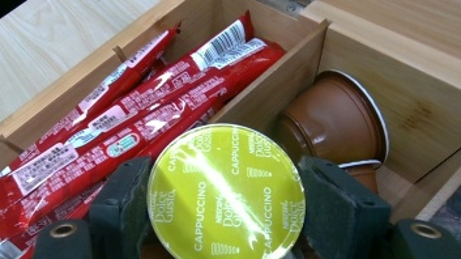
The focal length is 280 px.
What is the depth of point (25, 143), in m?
0.139
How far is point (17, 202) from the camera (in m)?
0.106
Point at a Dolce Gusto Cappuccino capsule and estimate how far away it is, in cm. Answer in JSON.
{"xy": [227, 199], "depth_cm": 8.5}
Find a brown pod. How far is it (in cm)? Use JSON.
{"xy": [331, 127], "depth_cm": 11.9}
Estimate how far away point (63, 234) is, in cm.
6.2
